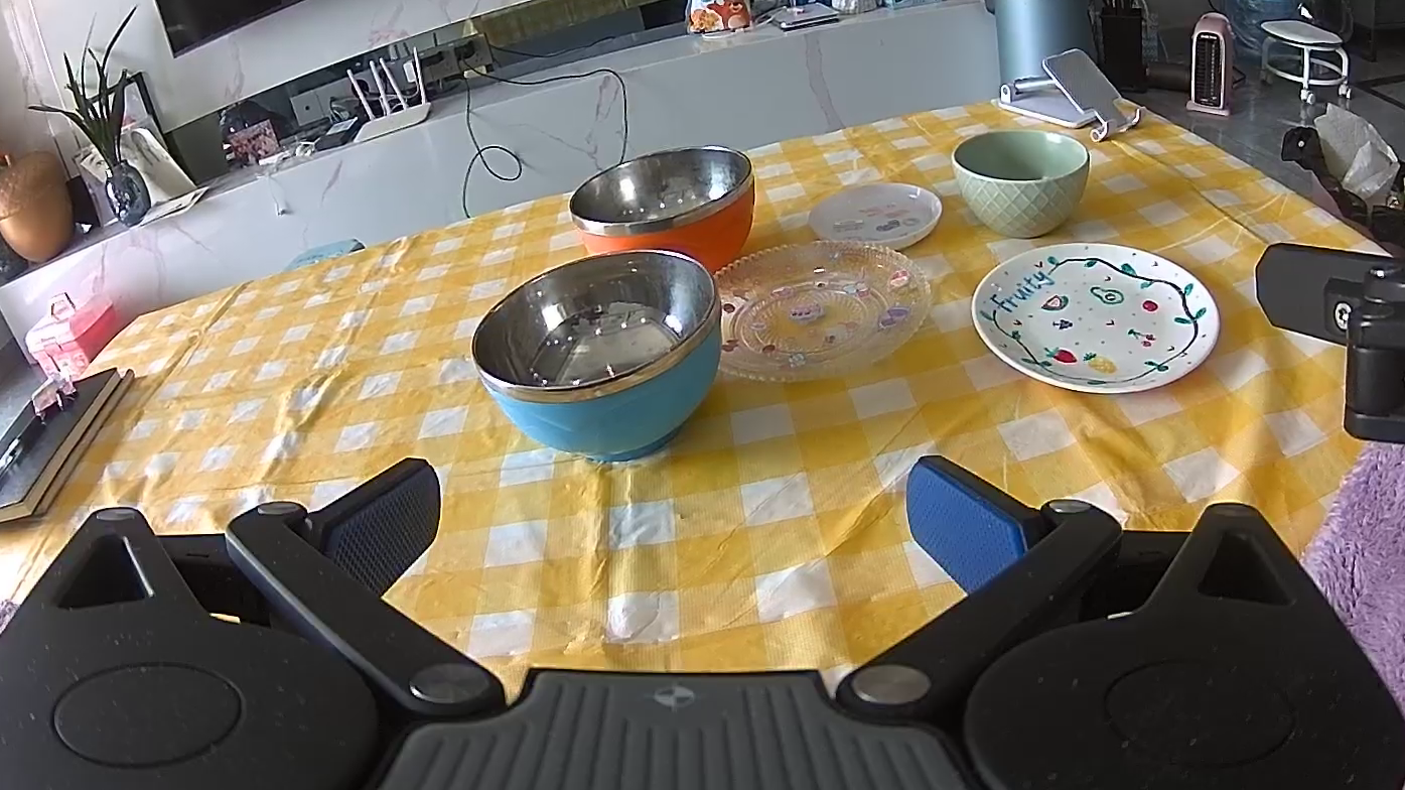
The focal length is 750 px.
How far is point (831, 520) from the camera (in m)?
0.312
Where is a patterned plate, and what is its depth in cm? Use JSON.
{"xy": [1108, 319], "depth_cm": 36.9}
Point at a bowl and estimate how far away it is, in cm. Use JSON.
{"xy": [631, 375], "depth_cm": 32.5}
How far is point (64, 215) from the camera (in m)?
1.824
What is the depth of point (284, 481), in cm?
41.8
